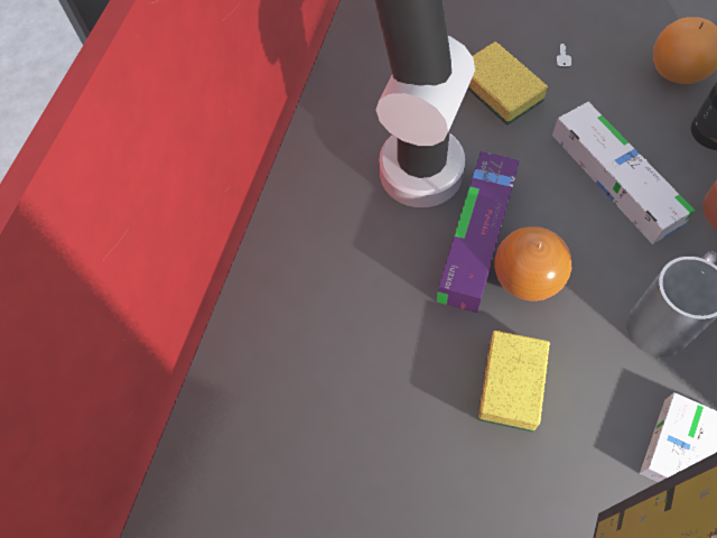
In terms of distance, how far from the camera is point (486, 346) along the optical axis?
76.5cm

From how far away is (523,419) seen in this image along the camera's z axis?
27.37 inches

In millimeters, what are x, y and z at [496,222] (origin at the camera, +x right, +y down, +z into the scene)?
(154, -52, 787)

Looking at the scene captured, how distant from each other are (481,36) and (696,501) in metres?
0.742

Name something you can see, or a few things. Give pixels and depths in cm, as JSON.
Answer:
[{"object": "sponge", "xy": [504, 84], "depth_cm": 88.9}, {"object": "box", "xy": [622, 173], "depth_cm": 81.4}]

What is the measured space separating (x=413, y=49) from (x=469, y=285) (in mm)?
253

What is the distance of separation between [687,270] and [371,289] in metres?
0.328

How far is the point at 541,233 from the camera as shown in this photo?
743mm

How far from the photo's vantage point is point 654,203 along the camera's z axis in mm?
794

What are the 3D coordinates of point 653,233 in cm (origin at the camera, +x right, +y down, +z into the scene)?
(33.3, -4.0, 79.7)

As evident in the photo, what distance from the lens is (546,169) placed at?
2.831 ft

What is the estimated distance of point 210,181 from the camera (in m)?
0.756

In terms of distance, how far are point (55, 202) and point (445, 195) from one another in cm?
46.5

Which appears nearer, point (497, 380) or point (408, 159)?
point (497, 380)

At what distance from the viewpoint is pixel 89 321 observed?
57.9cm

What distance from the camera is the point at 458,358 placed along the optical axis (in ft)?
2.496

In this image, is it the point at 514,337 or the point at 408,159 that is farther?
the point at 408,159

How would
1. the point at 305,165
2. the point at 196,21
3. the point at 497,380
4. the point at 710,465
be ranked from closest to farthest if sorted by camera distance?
1. the point at 710,465
2. the point at 196,21
3. the point at 497,380
4. the point at 305,165
